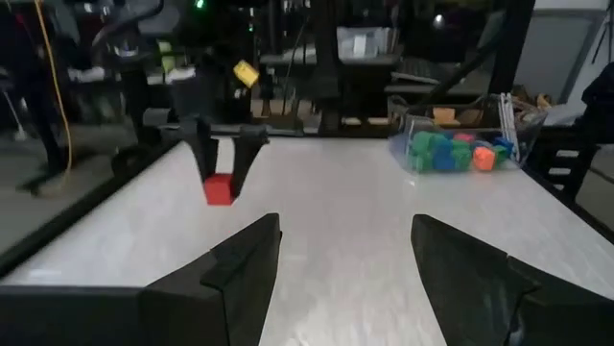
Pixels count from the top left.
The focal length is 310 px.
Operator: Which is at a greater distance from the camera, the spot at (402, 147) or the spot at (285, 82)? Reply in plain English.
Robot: Between the spot at (402, 147) and the spot at (285, 82), the object deeper in the scene is the spot at (285, 82).
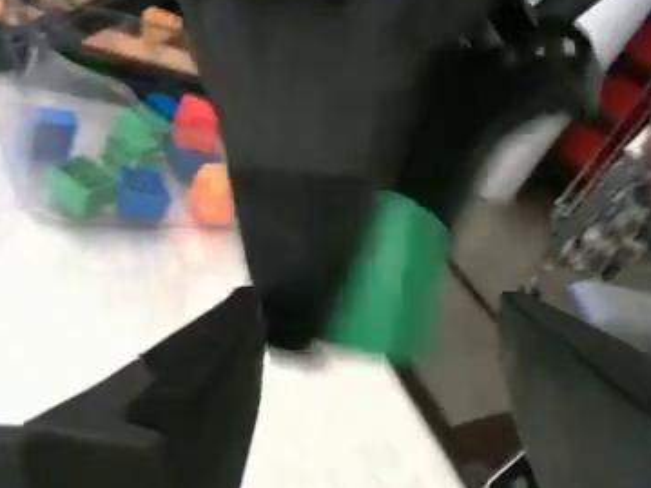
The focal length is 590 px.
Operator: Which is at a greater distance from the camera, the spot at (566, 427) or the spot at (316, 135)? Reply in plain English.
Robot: Between the spot at (566, 427) and the spot at (316, 135), the object deeper in the scene is the spot at (316, 135).
